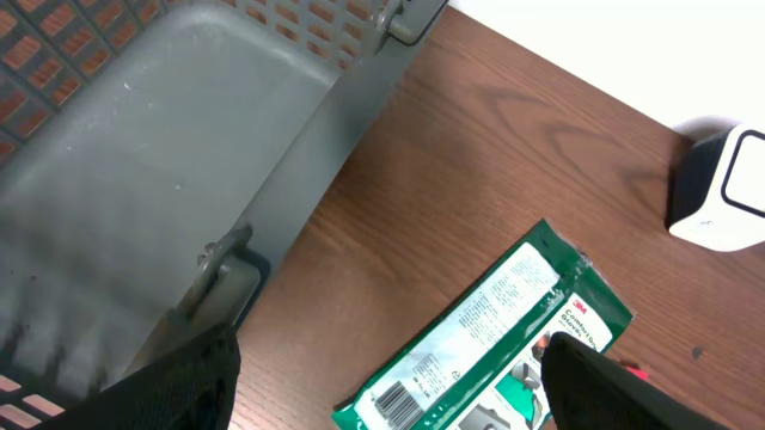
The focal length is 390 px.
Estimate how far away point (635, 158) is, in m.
0.486
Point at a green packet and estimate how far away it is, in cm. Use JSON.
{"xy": [460, 380], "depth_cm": 35.7}
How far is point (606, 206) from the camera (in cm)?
45.8
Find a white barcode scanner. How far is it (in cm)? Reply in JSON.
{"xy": [718, 201], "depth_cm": 40.9}
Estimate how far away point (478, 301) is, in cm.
39.0
